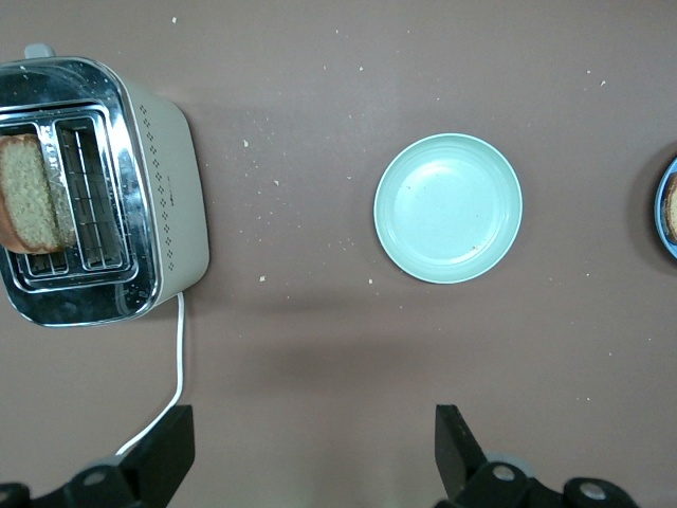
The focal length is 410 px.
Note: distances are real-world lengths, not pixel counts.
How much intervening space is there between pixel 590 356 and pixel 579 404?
78 mm

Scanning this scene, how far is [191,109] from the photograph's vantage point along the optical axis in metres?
0.539

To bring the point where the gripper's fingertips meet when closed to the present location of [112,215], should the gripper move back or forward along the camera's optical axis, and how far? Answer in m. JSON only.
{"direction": "forward", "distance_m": 0.216}

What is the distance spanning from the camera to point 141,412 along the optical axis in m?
0.601

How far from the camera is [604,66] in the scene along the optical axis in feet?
1.766

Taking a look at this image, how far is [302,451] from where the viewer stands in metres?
0.616

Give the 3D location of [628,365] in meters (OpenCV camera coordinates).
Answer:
(0.426, 0.159, 0.602)

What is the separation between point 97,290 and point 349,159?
1.102 ft

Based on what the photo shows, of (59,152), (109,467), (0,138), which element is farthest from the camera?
(59,152)

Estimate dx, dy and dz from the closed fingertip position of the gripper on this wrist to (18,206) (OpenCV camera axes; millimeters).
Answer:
(-264, -106, 180)

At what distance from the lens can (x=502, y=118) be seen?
54.7cm

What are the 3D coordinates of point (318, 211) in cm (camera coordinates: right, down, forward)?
(-3.2, -6.5, 56.1)

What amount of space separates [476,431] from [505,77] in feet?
1.659

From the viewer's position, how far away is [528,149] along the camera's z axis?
55.4 centimetres

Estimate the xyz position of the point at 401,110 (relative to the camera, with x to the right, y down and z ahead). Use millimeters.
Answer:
(79, -196, 543)

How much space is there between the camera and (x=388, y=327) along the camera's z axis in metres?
0.588

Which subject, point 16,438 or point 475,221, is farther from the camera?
point 16,438

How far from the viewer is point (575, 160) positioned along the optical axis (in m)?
0.556

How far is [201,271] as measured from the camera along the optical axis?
0.534 meters

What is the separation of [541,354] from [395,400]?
0.738 ft

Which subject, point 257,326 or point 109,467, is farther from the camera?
point 257,326

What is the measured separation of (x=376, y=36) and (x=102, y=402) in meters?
0.643

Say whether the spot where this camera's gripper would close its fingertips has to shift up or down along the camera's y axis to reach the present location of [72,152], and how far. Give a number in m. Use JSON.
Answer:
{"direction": "up", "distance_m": 0.161}

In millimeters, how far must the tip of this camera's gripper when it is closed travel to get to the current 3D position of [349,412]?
473

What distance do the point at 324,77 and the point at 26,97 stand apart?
1.063ft

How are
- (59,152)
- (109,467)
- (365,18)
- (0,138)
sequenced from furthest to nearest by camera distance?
1. (365,18)
2. (59,152)
3. (0,138)
4. (109,467)

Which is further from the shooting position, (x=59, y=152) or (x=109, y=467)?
(x=59, y=152)
